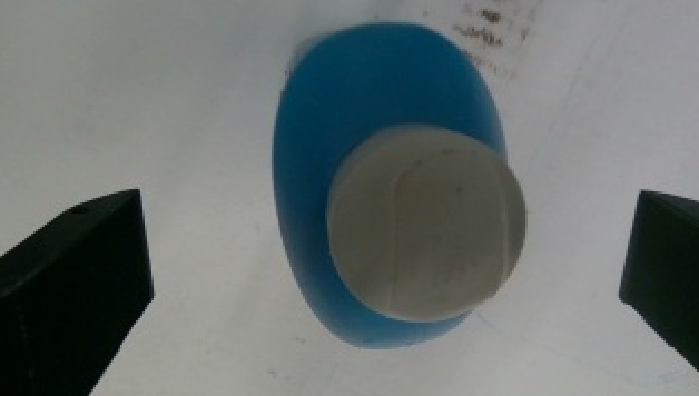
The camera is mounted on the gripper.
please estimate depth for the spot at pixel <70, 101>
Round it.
24 cm.

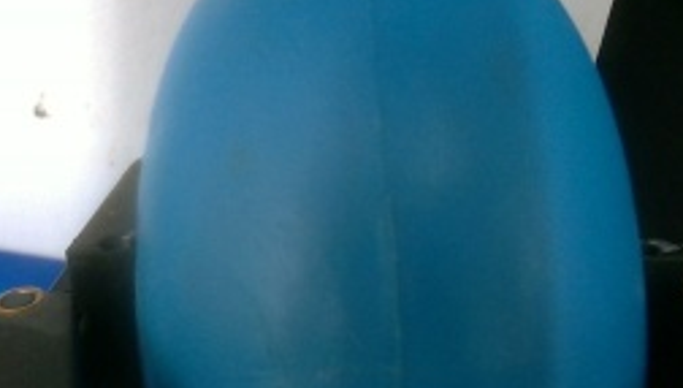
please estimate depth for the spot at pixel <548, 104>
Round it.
7 cm.

